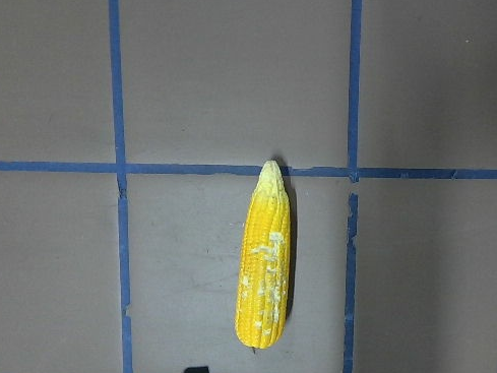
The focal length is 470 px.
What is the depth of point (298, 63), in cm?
46.8
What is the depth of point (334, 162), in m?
0.48
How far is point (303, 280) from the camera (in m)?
0.50
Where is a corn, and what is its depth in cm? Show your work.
Location: (260, 317)
Edges: (258, 346), (272, 161)
Apparent size = √((272 − 258)² + (346 − 161)²) = 186 px
Real size ≈ 18.2 cm
Depth = focal length × real size ÷ apparent size = 470 × 18.2 ÷ 186 = 46.0 cm
